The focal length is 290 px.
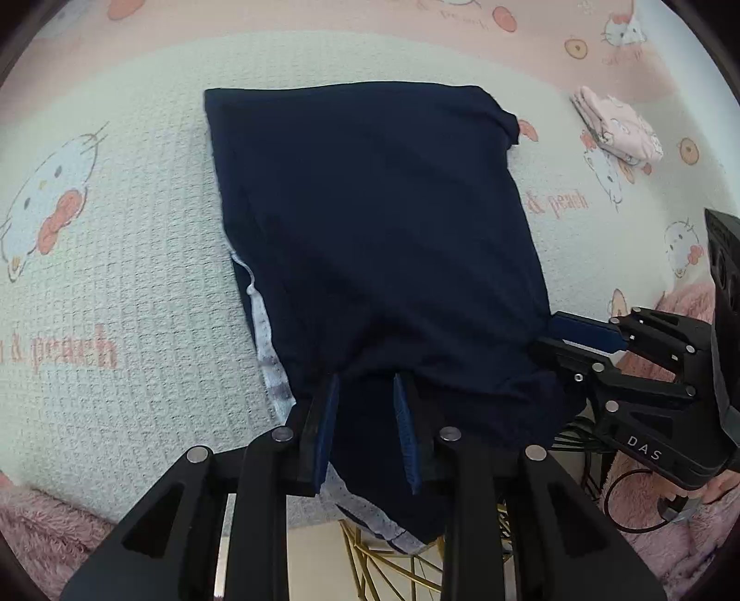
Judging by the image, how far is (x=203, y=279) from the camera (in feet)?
0.411

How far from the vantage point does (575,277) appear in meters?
0.193

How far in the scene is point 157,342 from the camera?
0.114 metres

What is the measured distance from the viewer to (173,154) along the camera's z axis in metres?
0.129

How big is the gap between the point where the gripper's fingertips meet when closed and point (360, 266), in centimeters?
5.6

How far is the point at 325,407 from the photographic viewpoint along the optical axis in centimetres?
9.2

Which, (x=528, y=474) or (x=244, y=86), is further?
(x=244, y=86)

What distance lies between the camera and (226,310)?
12.6 centimetres

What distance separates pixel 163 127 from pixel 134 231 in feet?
0.266

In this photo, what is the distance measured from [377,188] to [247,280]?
8.6 cm

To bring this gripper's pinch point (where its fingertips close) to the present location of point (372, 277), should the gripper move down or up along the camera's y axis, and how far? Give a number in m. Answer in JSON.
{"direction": "up", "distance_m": 0.049}

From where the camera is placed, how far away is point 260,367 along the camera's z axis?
126 millimetres

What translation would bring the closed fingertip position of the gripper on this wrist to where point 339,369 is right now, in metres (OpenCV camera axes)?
(-0.012, -0.005, 0.002)

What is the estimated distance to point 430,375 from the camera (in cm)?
14.3

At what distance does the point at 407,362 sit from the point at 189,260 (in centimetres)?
12.3

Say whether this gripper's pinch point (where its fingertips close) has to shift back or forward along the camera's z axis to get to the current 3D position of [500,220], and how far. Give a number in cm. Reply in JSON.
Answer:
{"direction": "forward", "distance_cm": 3.9}

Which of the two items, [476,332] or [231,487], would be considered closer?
[231,487]

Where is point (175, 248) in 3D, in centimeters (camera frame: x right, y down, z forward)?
(-9.9, -3.1, 12.3)

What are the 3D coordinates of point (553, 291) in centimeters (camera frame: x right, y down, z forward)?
(14.3, -1.2, 18.2)

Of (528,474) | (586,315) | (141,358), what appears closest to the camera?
(528,474)

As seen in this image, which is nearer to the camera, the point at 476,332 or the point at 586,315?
the point at 476,332

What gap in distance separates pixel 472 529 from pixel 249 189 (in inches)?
6.46

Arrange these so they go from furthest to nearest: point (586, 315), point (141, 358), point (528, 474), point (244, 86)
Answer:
point (586, 315)
point (244, 86)
point (141, 358)
point (528, 474)

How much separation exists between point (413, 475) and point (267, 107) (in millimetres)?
204

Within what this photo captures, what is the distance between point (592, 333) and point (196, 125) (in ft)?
0.972

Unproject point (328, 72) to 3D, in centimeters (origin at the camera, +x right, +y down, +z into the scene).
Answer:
(-3.0, -18.6, 16.8)

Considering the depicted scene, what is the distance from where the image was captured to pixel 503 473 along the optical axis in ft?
0.209
